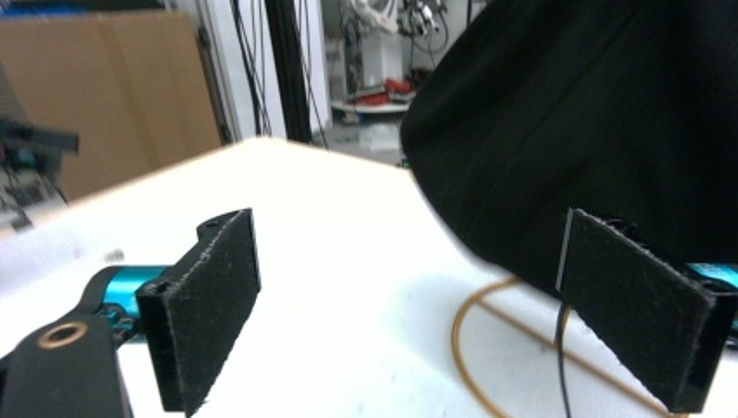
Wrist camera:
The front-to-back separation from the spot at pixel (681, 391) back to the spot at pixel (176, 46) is 1.64 metres.
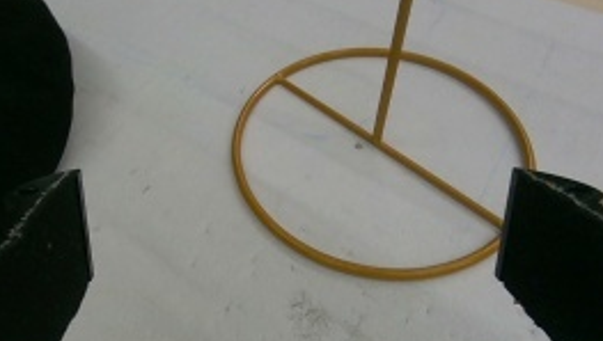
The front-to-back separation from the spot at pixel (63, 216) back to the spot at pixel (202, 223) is 0.16 metres.
